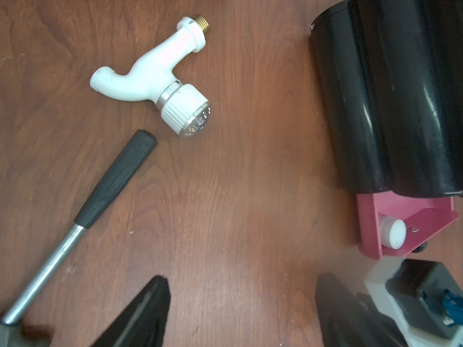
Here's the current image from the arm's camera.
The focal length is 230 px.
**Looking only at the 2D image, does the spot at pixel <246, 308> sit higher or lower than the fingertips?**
Lower.

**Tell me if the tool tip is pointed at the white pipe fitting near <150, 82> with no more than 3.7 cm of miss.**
Nope.

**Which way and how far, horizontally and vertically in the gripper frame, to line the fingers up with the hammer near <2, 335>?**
Left: 15.0 cm, down: 6.8 cm.

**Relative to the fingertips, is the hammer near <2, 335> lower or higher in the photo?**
Lower.

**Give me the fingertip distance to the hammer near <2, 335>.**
16.5 cm.

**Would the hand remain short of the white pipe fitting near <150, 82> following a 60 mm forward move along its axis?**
Yep.

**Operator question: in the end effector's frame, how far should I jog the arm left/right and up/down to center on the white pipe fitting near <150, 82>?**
Left: 7.5 cm, up: 5.4 cm.

